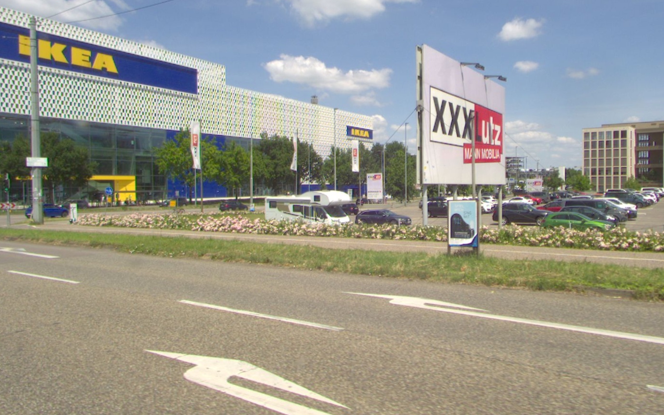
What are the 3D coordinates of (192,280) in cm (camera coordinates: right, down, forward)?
(-252, 128, 892)

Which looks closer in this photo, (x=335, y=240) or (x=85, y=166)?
(x=335, y=240)

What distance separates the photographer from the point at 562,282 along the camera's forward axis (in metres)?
7.23

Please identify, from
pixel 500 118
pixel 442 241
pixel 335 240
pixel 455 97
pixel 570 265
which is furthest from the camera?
pixel 500 118

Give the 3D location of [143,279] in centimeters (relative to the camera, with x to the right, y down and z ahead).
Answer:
(-351, 129, 921)

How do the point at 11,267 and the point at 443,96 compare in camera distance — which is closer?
the point at 11,267

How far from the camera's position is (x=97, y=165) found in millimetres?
79750

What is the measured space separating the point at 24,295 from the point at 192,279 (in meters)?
2.56

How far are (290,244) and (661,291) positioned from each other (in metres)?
8.67

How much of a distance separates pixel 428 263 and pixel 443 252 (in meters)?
2.20

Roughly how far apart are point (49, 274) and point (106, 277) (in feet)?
4.62

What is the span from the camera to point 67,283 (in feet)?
28.9

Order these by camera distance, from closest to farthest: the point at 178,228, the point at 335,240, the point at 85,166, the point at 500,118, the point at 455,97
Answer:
the point at 335,240
the point at 455,97
the point at 500,118
the point at 178,228
the point at 85,166

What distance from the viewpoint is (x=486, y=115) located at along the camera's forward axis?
1874cm

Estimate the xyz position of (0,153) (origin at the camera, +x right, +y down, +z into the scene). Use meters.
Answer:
(-50.94, -8.18, 77.16)

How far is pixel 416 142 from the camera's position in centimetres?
1452

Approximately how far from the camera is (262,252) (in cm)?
1153

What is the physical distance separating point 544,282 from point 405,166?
2813 inches

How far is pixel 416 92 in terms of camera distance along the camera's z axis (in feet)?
47.6

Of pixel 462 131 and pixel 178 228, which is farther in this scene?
pixel 178 228

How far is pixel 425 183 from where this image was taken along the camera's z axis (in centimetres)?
1463

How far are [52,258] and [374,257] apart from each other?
8.56 meters

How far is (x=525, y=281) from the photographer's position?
7.53 meters
